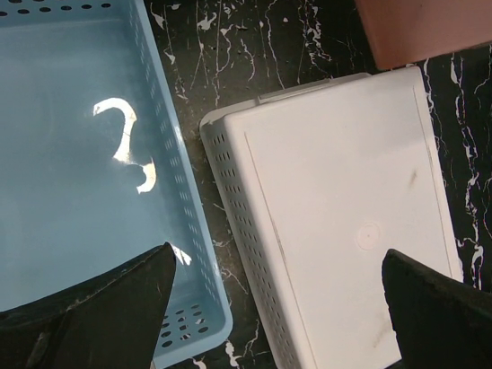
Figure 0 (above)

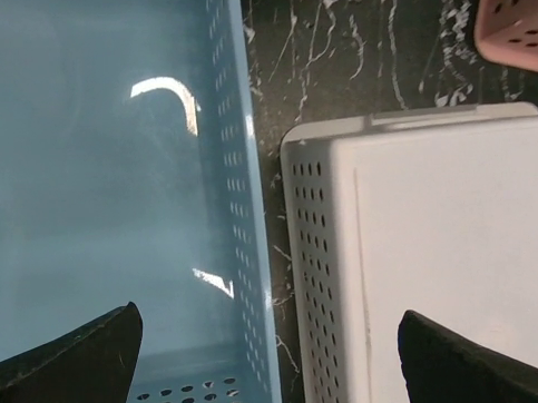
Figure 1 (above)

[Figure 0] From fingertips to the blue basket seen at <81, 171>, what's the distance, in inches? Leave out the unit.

9

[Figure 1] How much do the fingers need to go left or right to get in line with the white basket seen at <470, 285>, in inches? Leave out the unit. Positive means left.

-5

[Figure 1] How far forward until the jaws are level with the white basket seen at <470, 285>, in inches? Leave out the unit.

3

